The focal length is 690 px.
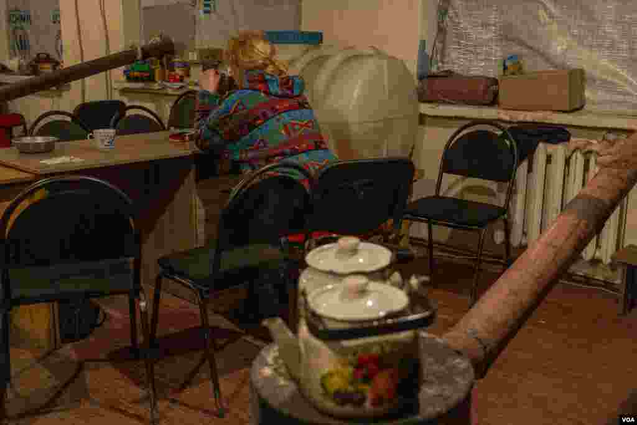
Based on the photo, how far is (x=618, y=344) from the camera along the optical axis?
2.73 meters

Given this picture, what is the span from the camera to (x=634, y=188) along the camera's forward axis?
10.5 ft

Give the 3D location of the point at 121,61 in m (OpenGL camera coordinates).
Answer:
(-0.94, 0.72, -3.32)

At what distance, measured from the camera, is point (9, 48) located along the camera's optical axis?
288 inches

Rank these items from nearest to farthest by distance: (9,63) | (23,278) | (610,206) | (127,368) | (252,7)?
(610,206)
(23,278)
(127,368)
(252,7)
(9,63)

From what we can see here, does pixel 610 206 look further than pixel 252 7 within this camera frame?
No

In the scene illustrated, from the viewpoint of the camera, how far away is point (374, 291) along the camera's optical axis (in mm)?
624

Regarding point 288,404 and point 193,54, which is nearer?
point 288,404

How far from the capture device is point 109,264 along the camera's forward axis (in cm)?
216

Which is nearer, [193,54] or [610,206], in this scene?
[610,206]

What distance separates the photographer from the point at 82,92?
17.7 ft

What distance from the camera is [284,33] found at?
3787 millimetres

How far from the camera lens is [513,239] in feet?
11.4

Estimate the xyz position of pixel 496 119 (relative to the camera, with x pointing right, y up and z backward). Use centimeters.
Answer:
(91, 48, -356)

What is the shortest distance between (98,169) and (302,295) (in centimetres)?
232

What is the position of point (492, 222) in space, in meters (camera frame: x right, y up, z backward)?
(0.76, -0.04, -3.03)

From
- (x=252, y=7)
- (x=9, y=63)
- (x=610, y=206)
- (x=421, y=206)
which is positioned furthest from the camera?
(x=9, y=63)

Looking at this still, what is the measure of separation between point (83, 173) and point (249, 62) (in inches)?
30.0

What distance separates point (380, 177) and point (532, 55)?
172cm

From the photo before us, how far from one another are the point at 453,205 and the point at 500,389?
106 cm

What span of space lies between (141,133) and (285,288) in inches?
43.8

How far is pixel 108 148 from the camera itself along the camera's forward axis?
2.77m

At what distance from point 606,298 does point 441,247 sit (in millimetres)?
982
